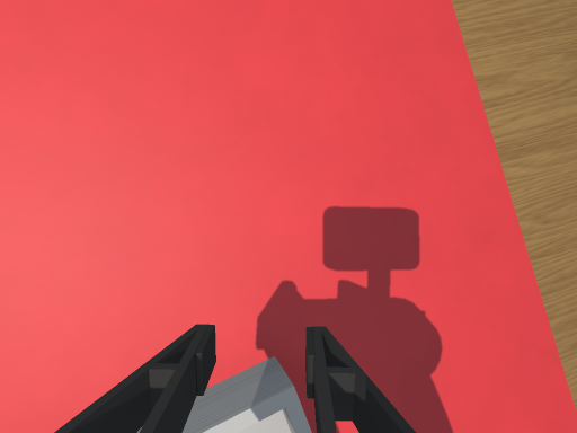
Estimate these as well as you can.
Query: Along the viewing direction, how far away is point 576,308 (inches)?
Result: ~40.8 inches
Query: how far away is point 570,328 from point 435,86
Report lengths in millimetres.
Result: ~1104 millimetres
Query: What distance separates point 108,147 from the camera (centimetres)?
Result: ~22.0 centimetres
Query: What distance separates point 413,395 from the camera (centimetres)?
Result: ~25.1 centimetres
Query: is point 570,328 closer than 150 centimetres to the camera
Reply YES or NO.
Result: YES
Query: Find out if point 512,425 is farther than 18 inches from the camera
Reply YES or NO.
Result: NO
